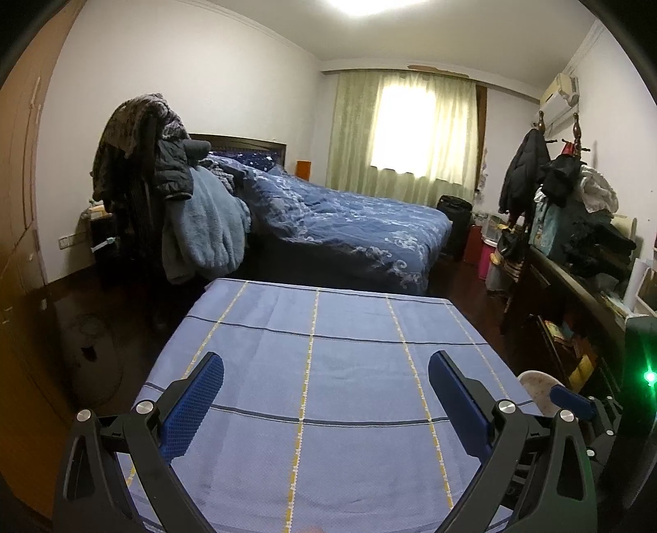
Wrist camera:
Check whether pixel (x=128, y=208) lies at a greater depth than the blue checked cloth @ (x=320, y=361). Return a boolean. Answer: True
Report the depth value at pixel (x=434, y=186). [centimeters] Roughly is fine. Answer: It's about 288 cm away.
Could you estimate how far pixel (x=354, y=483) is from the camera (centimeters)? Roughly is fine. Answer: Around 19 cm.
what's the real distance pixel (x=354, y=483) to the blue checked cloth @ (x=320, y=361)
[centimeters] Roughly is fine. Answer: It's about 19 cm.
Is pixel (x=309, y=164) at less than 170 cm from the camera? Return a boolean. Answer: False
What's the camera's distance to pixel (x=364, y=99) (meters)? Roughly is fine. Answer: Somewhere near 2.86 m.
